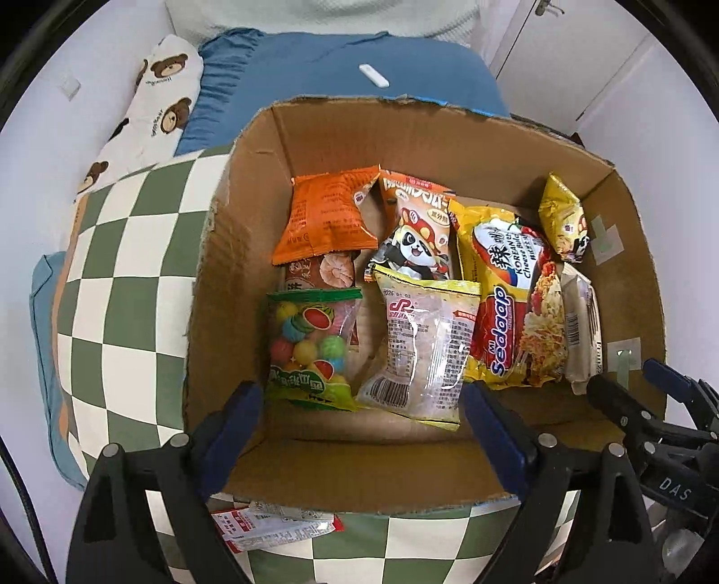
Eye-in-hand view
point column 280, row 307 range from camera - 188 mm
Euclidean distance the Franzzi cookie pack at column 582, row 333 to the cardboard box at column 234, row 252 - 275 mm
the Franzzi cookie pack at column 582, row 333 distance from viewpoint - 180 mm
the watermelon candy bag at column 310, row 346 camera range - 178 mm
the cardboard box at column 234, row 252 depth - 157 mm
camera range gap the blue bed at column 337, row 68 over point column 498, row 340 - 551 mm
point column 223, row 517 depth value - 185 mm
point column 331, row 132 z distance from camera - 185 mm
